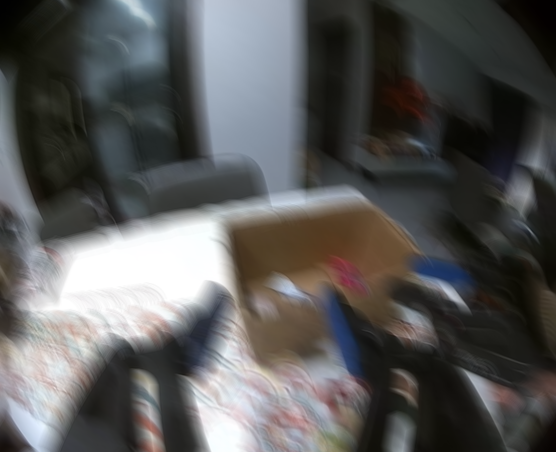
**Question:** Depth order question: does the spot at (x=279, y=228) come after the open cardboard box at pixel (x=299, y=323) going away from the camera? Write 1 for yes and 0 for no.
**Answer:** 1

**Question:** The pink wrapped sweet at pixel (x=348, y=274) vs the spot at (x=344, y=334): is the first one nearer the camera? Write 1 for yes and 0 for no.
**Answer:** 0

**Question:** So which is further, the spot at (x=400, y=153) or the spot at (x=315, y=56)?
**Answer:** spot at (x=315, y=56)

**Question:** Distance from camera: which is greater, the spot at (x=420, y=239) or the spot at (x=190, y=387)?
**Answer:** spot at (x=420, y=239)

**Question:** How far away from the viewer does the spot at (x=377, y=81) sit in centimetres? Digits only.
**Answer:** 173.0

